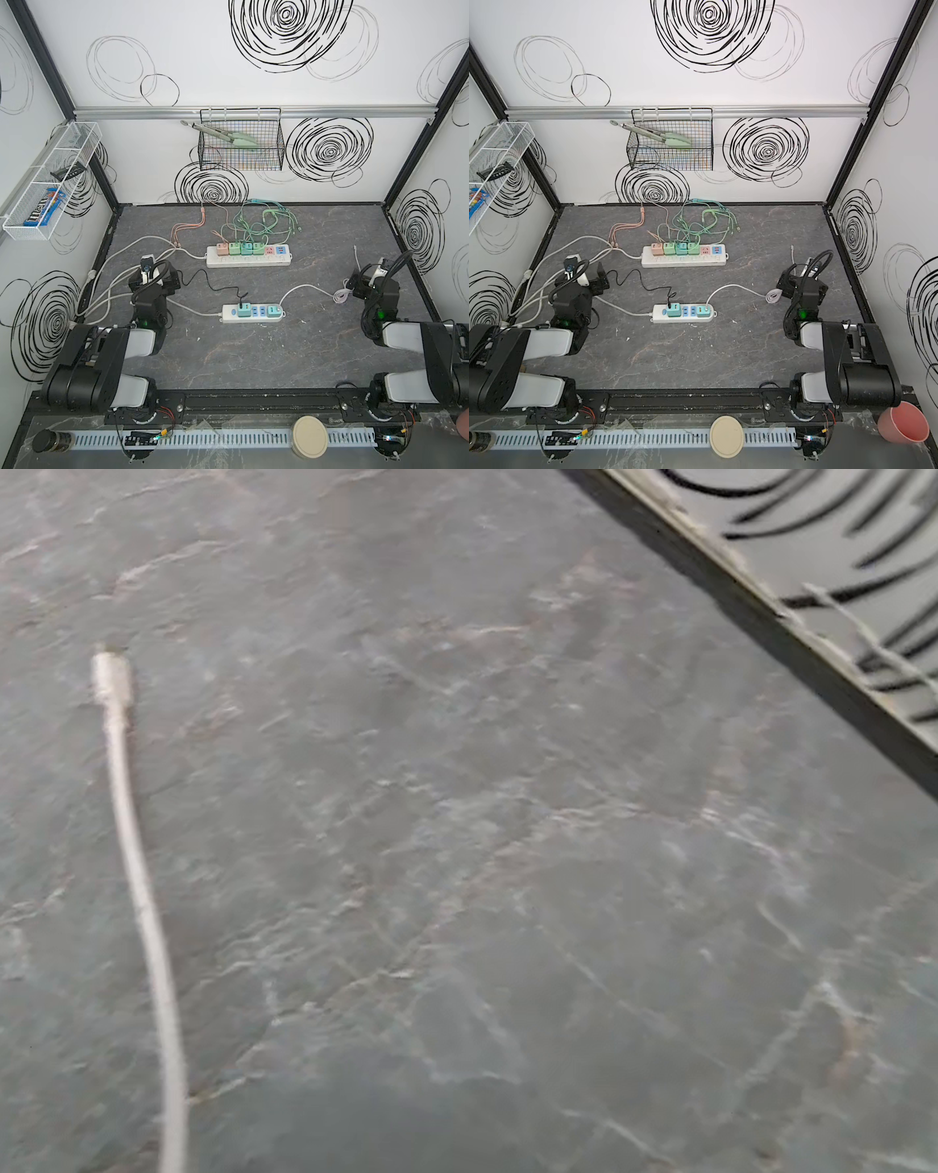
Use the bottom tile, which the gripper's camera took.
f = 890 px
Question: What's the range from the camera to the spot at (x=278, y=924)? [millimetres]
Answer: roughly 206 mm

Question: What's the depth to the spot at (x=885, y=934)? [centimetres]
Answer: roughly 22.6 cm

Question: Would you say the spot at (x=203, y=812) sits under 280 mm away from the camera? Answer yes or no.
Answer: yes

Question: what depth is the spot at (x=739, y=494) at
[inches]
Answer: roughly 13.8 in

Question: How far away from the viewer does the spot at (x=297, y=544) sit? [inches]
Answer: roughly 11.3 in

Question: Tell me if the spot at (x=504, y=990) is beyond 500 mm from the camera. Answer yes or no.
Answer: no

